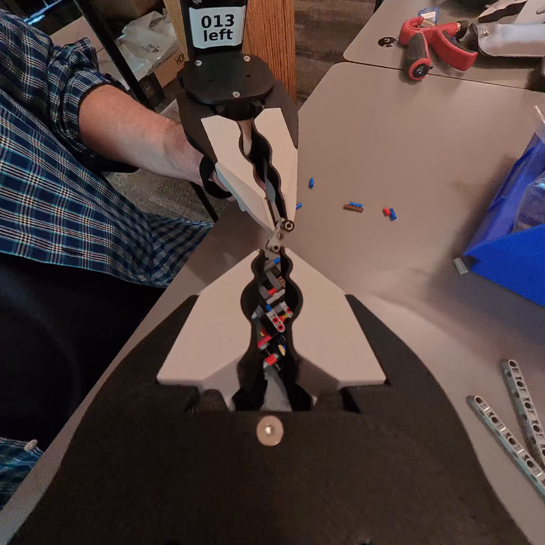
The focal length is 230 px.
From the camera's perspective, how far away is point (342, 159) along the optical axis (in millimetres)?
327

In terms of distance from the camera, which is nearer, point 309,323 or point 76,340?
point 309,323

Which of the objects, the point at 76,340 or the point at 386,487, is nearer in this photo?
the point at 386,487

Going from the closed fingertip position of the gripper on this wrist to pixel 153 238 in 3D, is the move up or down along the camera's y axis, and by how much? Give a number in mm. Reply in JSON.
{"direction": "up", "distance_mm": 46}

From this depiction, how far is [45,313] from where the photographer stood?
219 millimetres

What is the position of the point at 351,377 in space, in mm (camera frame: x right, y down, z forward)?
(22, 30, 64)

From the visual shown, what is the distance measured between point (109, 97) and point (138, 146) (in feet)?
0.223

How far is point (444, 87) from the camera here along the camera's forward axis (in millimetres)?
357

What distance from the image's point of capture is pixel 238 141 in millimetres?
169

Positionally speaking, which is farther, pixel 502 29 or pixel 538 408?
pixel 502 29

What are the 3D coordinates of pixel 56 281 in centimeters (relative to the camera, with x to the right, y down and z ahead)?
(-22.2, 0.9, 23.5)

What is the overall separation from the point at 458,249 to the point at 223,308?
0.937ft

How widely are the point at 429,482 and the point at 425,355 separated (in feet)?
0.709

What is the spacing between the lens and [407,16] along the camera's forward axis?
451 millimetres

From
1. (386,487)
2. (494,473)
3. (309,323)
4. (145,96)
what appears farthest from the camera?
(145,96)

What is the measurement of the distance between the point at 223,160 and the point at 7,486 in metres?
0.397

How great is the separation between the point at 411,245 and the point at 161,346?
279 mm

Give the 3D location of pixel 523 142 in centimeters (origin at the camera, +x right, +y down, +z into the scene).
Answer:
(32.9, -17.1, 29.9)

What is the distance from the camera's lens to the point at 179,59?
67.61 inches

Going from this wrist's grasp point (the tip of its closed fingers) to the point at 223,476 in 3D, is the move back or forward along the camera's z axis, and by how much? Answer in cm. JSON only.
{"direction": "back", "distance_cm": 11.0}

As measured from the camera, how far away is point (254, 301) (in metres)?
0.104

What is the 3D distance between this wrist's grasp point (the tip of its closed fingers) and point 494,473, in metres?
0.249

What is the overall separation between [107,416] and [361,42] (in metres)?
0.642

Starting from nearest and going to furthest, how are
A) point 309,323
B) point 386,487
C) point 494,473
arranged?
point 386,487, point 309,323, point 494,473

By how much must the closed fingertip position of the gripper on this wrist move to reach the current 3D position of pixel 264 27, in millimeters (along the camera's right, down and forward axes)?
(-15, -420, 253)

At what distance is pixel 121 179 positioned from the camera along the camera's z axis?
1481 millimetres

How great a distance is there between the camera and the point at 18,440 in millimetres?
230
